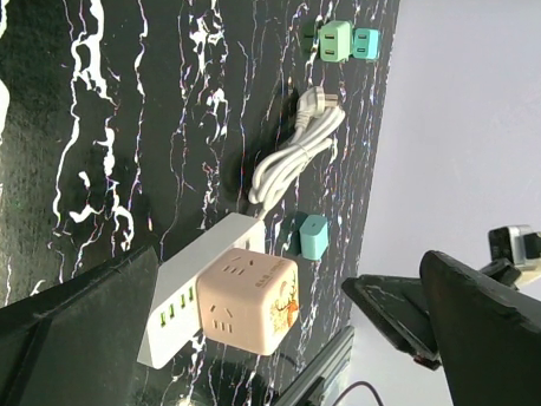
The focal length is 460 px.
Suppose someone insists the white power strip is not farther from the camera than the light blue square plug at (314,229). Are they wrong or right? Right
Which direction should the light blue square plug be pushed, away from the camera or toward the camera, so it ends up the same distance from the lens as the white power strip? Toward the camera
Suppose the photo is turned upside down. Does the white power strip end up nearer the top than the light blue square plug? Yes
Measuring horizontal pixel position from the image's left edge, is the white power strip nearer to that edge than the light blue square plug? Yes
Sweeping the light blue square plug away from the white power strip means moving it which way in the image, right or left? Right
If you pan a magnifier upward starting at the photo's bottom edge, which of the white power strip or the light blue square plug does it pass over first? The white power strip
